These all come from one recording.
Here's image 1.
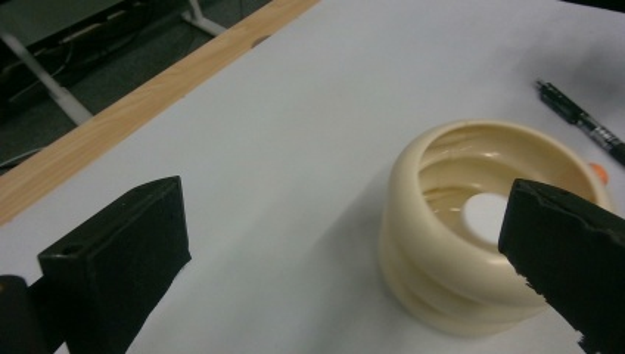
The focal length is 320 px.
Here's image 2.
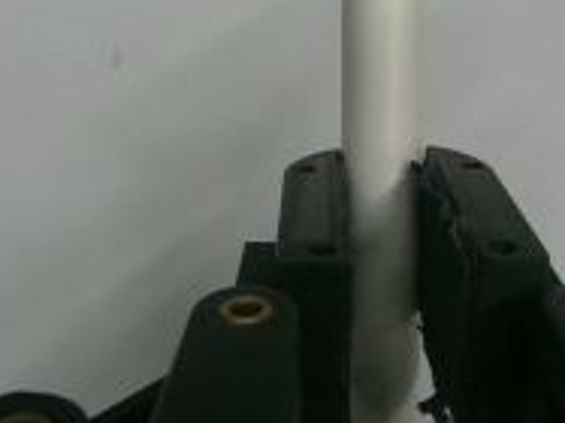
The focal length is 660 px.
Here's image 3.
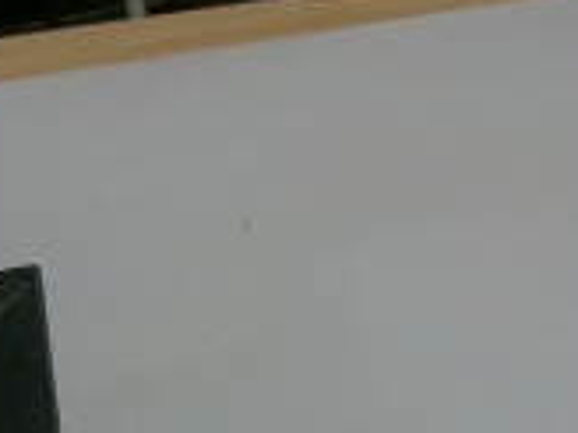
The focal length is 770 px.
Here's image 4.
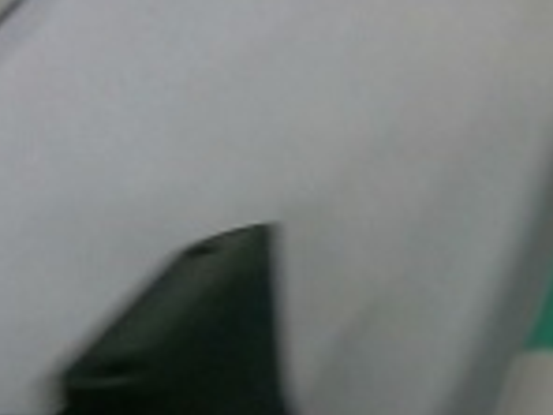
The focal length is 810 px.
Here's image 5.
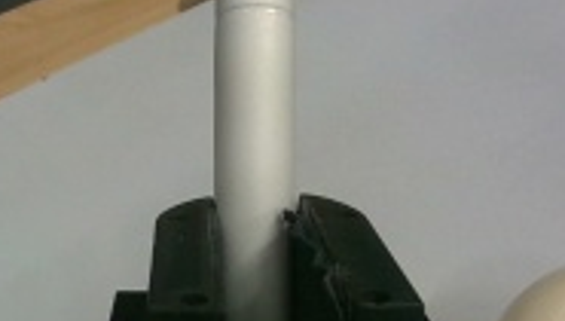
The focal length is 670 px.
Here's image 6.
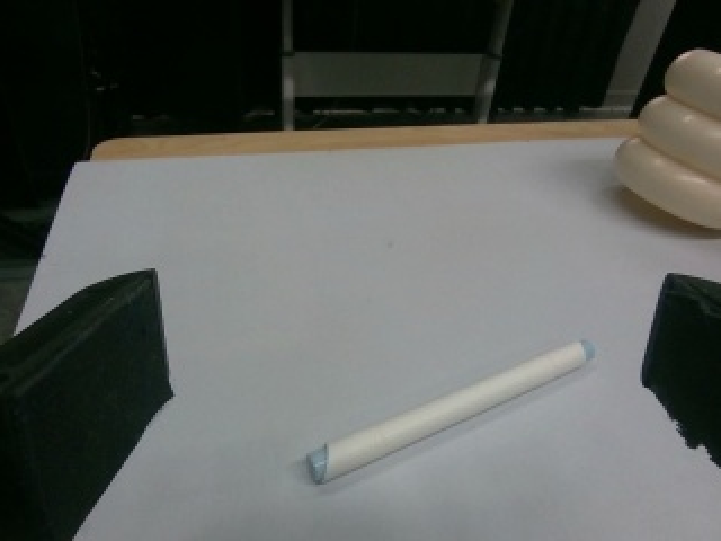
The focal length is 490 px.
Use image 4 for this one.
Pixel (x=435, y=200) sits 122 mm from the camera.
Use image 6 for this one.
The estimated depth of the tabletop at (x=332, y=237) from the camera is 315 mm.
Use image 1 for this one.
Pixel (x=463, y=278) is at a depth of 140 mm.
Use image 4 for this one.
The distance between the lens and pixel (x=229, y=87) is 137 mm.
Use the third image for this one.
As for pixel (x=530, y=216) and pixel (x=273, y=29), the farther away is pixel (x=273, y=29).
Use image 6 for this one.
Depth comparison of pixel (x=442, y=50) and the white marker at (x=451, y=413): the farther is pixel (x=442, y=50).
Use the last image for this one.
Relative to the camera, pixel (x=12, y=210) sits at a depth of 1287 mm.
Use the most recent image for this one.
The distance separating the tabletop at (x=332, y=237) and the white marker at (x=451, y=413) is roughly 148 mm.
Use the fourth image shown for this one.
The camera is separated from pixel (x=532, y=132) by 124 mm.
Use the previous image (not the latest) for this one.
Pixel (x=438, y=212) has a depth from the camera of 352 mm.
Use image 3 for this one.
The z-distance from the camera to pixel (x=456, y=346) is 240 mm.
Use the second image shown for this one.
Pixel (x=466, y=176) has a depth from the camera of 87 mm.
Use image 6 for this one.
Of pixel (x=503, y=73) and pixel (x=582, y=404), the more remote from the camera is pixel (x=503, y=73).
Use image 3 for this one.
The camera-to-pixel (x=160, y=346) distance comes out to 244 mm.
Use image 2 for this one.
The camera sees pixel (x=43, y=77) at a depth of 197 mm.
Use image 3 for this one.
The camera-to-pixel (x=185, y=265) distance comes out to 274 mm.
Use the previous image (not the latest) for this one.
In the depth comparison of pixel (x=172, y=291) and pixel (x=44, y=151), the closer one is pixel (x=172, y=291).
